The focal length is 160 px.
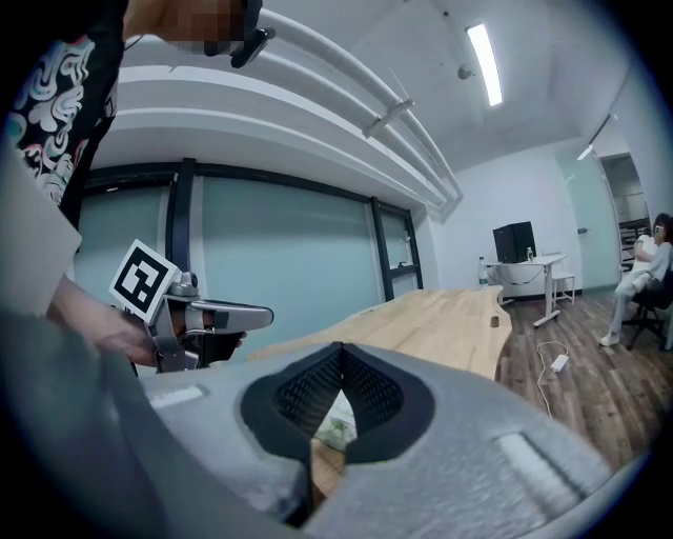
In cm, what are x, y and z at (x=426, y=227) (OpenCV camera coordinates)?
(133.8, -55.9, 223.5)

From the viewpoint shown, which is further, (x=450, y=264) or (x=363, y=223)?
(x=450, y=264)

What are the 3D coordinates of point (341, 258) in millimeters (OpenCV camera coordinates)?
(17, -54, 1445)

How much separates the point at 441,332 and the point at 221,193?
1.408 metres

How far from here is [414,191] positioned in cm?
213.2

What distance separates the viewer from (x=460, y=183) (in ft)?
8.292

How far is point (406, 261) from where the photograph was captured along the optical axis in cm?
228.4

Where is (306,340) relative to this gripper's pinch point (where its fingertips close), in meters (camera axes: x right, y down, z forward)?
(-0.141, 0.291, 0.560)

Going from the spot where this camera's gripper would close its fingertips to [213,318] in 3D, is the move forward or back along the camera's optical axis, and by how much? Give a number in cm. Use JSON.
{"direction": "forward", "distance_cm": 3.9}

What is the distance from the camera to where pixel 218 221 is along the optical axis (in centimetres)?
83.7

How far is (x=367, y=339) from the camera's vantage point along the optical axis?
1.940ft

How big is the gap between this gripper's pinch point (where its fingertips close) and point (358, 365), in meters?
0.029

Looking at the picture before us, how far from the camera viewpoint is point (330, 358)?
0.092 meters

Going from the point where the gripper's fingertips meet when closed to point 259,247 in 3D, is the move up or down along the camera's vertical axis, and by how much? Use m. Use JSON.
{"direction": "up", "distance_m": 0.163}

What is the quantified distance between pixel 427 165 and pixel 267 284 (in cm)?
209.4

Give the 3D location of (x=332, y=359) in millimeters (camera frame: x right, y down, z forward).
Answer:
(-4, 62, 94)

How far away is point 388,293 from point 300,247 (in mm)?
1082

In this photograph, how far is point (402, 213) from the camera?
2213mm

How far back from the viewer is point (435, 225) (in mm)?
2506

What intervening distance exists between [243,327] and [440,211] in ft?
12.227

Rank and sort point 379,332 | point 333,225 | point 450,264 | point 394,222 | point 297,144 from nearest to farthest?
point 379,332
point 297,144
point 333,225
point 394,222
point 450,264

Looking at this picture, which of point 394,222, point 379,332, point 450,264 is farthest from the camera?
point 450,264

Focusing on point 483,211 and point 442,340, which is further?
point 483,211

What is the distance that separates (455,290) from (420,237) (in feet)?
4.740

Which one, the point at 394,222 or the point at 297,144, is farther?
the point at 394,222

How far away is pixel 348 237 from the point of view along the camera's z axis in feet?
5.051

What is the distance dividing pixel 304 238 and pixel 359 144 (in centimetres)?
92.9
